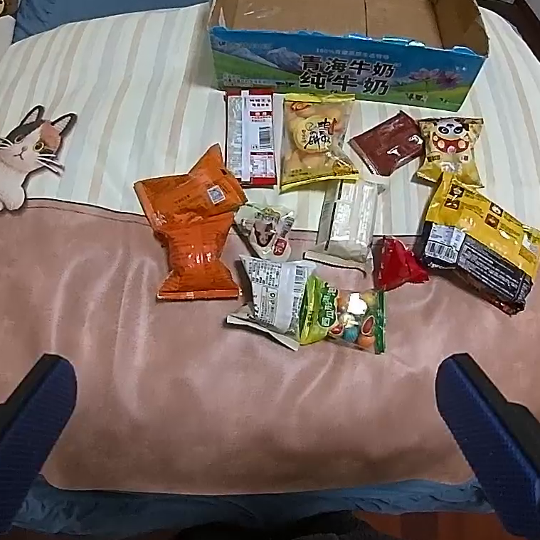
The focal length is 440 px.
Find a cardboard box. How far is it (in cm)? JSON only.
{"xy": [379, 19], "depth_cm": 58.1}
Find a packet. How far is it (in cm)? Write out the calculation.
Pixel: (312, 154)
Endpoints: (281, 142), (343, 142)
Apparent size = 343 − 281 = 62 px
Actual size ≈ 7.2 cm
Distance from the camera = focal length × actual size / apparent size = 440 × 7.2 / 62 = 51.1 cm
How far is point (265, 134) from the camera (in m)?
0.504
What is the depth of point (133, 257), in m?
0.454
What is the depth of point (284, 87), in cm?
52.2
